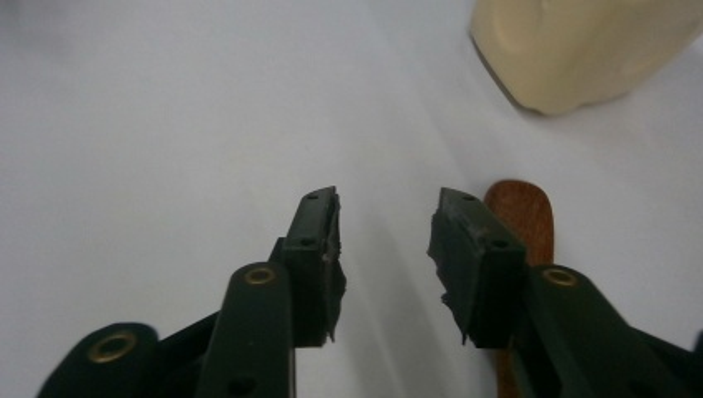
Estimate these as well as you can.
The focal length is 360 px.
Input: Estimate the true distance between the point at 289,188 and the point at 244,135. In centimeters, please.
Output: 3.9 centimeters.
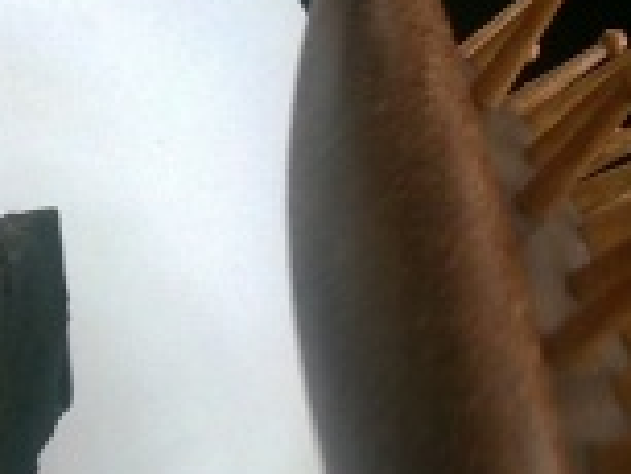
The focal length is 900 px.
Input: Estimate the true distance between the point at 96,269 and the point at 224,360. In centimeters, please.
Output: 5.5 centimeters.
